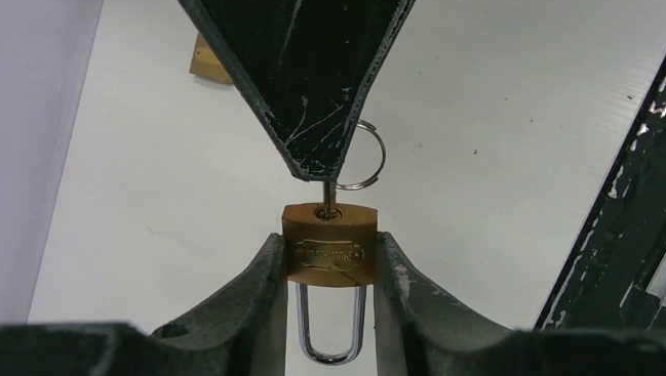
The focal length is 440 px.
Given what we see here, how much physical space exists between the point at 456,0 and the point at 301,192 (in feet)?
0.778

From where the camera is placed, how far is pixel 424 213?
0.400 m

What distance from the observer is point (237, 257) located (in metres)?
0.518

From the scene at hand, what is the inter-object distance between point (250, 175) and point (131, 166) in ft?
0.725

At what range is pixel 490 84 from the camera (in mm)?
370

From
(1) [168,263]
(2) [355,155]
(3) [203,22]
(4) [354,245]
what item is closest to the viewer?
(3) [203,22]

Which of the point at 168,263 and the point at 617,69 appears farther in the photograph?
the point at 168,263

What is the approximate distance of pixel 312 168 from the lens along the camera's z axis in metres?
0.123

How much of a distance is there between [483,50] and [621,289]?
215 millimetres

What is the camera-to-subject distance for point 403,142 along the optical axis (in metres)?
0.411

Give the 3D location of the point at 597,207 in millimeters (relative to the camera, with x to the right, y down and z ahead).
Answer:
(199, 15, 328)

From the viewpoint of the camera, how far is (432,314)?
81 millimetres

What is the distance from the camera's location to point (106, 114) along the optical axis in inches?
25.89

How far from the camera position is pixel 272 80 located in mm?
104

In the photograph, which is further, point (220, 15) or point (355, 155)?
point (355, 155)

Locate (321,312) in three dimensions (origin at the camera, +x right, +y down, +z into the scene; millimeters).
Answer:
(-12, 129, 458)

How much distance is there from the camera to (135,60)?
62.1 centimetres

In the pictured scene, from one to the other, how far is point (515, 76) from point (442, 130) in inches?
2.90

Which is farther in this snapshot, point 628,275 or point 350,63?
point 628,275

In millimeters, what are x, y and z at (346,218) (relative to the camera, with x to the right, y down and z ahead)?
(4, 10, 139)

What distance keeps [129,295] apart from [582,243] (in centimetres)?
56.8

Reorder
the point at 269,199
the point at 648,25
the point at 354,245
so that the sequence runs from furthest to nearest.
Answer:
the point at 269,199 > the point at 648,25 > the point at 354,245

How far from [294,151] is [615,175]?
0.985 ft
